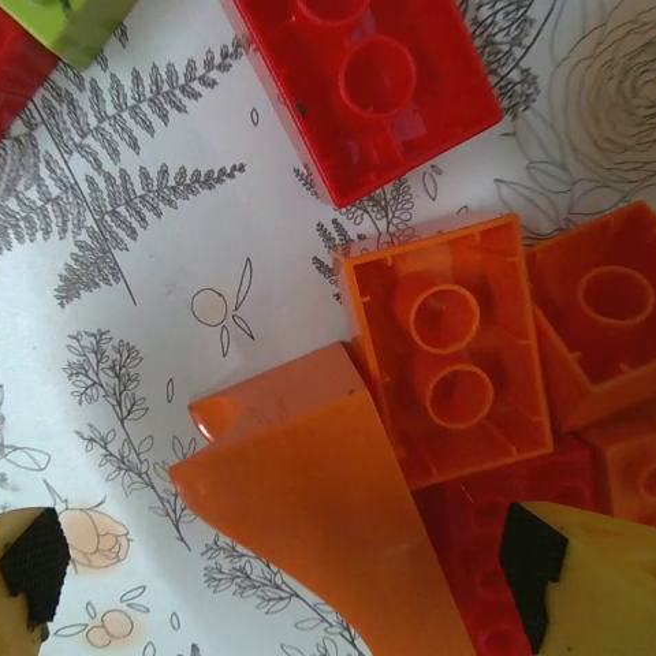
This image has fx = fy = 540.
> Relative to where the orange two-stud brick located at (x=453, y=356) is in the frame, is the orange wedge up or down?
down
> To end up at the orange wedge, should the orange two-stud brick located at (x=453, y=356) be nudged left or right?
left
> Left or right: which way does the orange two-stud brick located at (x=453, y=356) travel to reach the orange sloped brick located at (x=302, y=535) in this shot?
left
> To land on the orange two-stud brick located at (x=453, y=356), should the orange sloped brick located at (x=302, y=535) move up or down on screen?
up
